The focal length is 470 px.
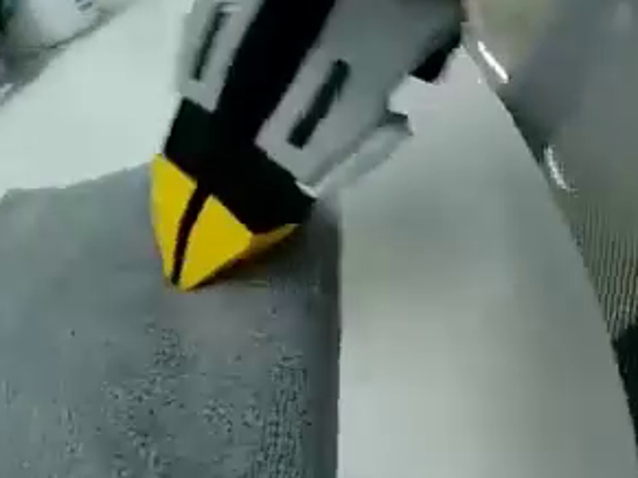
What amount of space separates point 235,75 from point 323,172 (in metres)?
0.04

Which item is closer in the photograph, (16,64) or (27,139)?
(27,139)

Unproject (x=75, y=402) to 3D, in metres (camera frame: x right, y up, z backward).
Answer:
(-0.080, -0.054, -0.132)

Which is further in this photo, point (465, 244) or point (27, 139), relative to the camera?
point (27, 139)

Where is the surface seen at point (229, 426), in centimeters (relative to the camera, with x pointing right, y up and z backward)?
(-2.5, -5.4, -12.4)

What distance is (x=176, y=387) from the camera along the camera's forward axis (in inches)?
5.28

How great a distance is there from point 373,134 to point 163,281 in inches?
3.81

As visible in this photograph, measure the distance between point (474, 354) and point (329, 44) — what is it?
10.1cm

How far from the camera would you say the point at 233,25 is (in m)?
0.13

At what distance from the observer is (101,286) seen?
0.546 feet

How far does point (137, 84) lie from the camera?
0.33m

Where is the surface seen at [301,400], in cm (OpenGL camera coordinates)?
(-0.4, -4.7, -13.0)

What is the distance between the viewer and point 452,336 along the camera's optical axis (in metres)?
0.15

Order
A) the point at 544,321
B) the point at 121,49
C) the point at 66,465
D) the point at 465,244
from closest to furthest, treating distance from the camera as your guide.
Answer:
the point at 66,465
the point at 544,321
the point at 465,244
the point at 121,49

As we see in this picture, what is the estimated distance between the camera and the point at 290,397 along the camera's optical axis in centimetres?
13.0

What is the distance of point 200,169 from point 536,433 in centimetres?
13.1

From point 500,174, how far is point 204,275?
0.14m

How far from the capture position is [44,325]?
6.13 inches

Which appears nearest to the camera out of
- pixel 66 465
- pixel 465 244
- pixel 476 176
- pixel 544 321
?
pixel 66 465

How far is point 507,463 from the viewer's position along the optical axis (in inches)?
4.49

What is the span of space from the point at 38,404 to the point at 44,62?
48.9 centimetres

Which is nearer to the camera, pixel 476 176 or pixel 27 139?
pixel 476 176

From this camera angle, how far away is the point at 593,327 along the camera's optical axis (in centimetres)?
14.1
